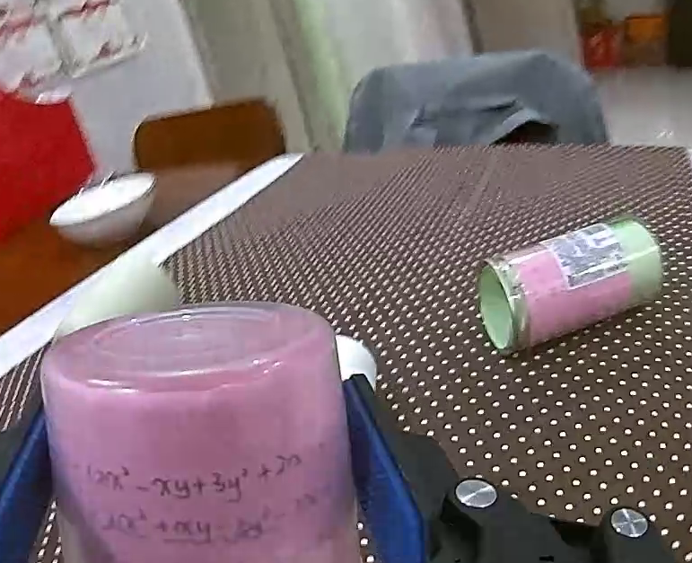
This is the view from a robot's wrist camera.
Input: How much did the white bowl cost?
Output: The photo can't show that.
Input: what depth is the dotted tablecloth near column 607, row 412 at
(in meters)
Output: Approx. 0.309 m
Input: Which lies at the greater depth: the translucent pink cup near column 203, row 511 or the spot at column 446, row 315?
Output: The spot at column 446, row 315
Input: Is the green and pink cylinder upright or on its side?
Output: It is lying on its side.
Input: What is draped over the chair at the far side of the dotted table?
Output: A grey garment or cloth.
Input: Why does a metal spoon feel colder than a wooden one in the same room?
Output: Metal conducts heat away from your hand faster than wood does.
